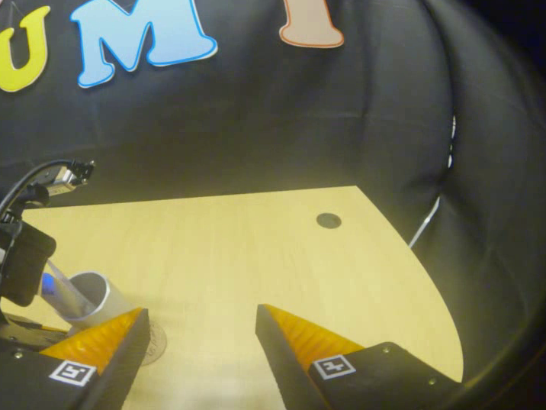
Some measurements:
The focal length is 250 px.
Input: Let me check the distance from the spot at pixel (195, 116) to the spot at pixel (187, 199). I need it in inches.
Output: 10 inches.
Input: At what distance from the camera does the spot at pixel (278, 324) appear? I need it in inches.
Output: 5 inches.
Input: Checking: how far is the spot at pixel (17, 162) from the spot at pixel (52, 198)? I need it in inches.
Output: 8 inches.
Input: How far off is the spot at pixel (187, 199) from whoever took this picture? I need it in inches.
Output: 24 inches.
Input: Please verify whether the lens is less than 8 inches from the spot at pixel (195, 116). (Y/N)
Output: N.
